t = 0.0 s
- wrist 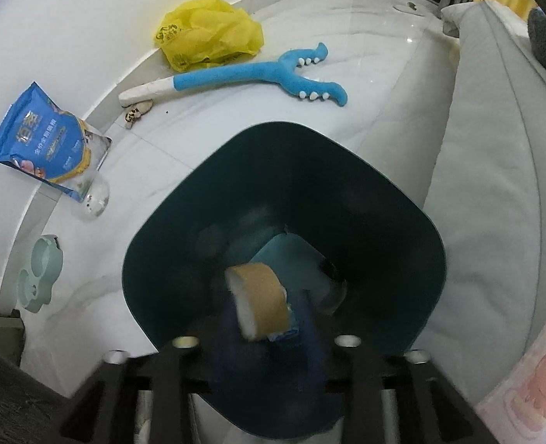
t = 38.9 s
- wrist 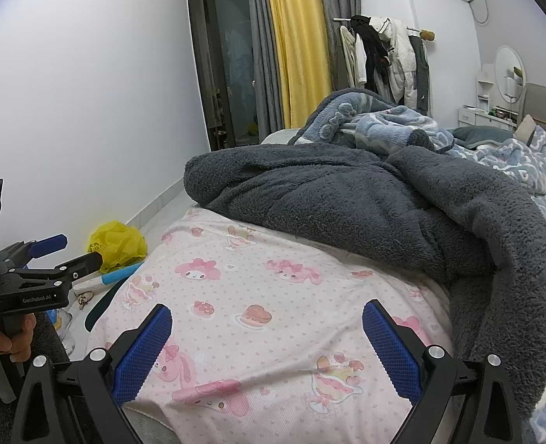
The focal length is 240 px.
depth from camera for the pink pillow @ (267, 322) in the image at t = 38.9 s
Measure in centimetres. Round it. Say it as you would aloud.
twenty-three centimetres

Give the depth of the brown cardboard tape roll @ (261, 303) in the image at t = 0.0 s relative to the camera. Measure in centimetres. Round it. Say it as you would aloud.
eleven centimetres

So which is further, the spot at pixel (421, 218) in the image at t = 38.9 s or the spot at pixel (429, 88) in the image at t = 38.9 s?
the spot at pixel (429, 88) in the image at t = 38.9 s

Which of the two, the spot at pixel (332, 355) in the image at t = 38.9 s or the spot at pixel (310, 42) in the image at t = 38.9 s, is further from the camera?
the spot at pixel (310, 42) in the image at t = 38.9 s

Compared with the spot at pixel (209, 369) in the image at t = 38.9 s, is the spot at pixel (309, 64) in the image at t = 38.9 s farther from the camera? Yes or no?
yes

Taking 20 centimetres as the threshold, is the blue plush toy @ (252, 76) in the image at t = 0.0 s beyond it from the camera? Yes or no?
yes

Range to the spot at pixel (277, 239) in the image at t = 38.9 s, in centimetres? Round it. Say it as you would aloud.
thirty-six centimetres

